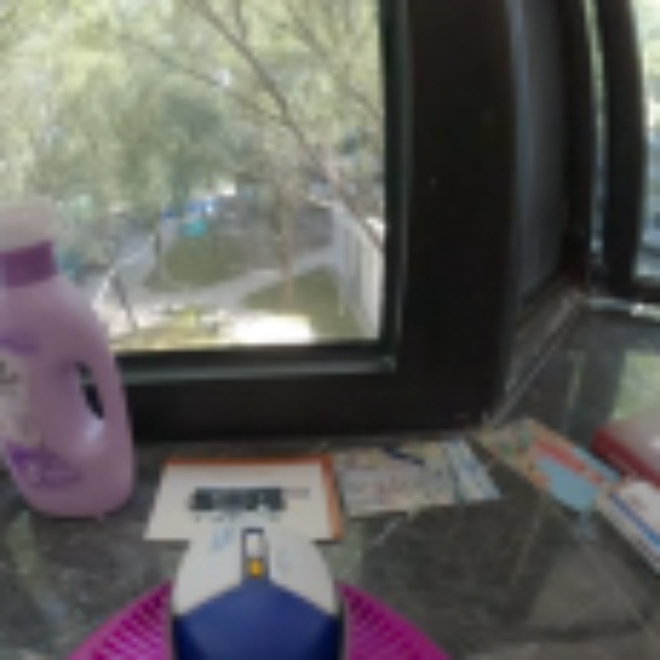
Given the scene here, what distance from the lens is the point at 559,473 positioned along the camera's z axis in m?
0.464

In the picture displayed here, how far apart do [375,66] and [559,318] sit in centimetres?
60.5

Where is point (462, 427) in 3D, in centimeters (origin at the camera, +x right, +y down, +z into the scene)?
(14.8, 10.3, 53.7)

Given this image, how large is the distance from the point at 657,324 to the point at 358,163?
889 mm

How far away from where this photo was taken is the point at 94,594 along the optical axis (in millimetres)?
300

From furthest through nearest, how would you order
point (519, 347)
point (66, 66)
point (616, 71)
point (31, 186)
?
point (616, 71)
point (519, 347)
point (31, 186)
point (66, 66)

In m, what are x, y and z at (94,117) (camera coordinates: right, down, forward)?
(-0.218, -0.217, 0.422)

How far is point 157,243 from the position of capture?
0.478 metres

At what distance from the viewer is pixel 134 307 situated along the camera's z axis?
0.497 meters

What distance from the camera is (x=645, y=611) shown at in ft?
0.938

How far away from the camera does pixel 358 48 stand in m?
0.435

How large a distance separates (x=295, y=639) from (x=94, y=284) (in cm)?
45.8

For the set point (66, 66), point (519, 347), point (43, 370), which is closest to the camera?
point (43, 370)

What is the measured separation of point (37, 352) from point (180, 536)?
186 millimetres

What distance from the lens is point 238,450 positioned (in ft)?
1.595

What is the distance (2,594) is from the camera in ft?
0.927

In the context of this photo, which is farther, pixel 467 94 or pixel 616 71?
pixel 616 71

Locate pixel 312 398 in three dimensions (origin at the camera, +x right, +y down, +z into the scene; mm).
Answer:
(-16, 68, 495)

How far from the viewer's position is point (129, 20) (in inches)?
15.33

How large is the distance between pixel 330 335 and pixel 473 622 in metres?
0.322

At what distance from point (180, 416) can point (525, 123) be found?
1.492 ft

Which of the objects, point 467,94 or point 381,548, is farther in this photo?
point 467,94
